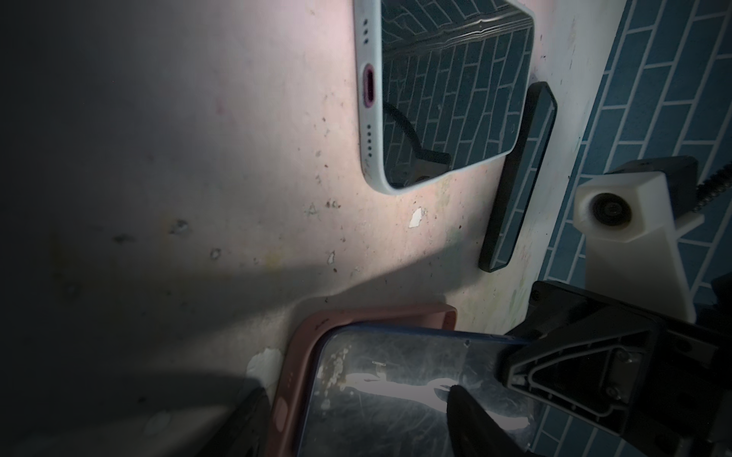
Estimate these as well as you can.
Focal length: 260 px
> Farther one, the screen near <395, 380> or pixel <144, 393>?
screen near <395, 380>
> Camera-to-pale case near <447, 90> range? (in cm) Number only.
11.2
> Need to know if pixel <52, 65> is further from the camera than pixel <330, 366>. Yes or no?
No.
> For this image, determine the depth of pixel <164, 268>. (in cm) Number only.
6.4
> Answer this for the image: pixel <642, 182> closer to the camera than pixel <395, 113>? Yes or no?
No.
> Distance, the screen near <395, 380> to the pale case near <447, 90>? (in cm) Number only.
12.2
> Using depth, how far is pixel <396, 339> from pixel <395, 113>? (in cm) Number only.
8.7
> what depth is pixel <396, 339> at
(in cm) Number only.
11.5
